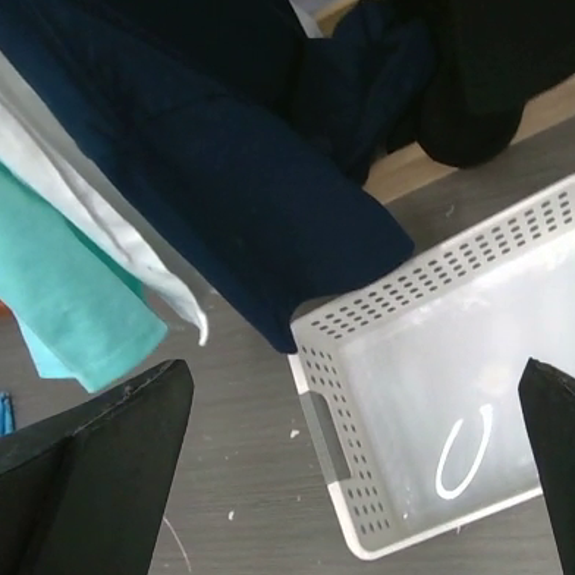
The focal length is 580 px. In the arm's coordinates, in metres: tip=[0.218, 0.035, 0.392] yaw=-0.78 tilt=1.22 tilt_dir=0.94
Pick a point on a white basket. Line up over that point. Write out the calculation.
White basket: pixel (407, 368)
Spot straight below the gripper: (534, 453)
Offset right in the picture: about -0.109 m
Offset up in the picture: about 0.080 m
Picture right, in the arm's axes = (cos(yaw), sin(yaw)) = (cos(-0.78), sin(-0.78)) = (0.711, -0.703)
Picture up, in the arm's axes = (-sin(yaw), cos(yaw)) = (0.703, 0.711)
Move = offset right * picture right + offset up * picture up = -0.109 * (0.711, -0.703) + 0.080 * (0.703, 0.711) = (-0.021, 0.134) m
New position = tip + move = (0.218, 0.035) + (-0.021, 0.134) = (0.197, 0.169) m
Length of the move = sqrt((-0.021)^2 + 0.134^2) = 0.136 m
Already lined up (within 0.02 m)? 0.136 >= 0.02, so no
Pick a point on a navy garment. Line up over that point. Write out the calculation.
Navy garment: pixel (260, 211)
Spot straight below the gripper: (534, 453)
Offset right in the picture: about -0.100 m
Offset up in the picture: about 0.115 m
Picture right, in the arm's axes = (cos(yaw), sin(yaw)) = (cos(-0.78), sin(-0.78)) = (0.711, -0.703)
Picture up, in the arm's axes = (-sin(yaw), cos(yaw)) = (0.703, 0.711)
Move = offset right * picture right + offset up * picture up = -0.100 * (0.711, -0.703) + 0.115 * (0.703, 0.711) = (0.010, 0.152) m
New position = tip + move = (0.218, 0.035) + (0.010, 0.152) = (0.228, 0.187) m
Length of the move = sqrt(0.010^2 + 0.152^2) = 0.152 m
Already lined up (within 0.02 m)? 0.152 >= 0.02, so no
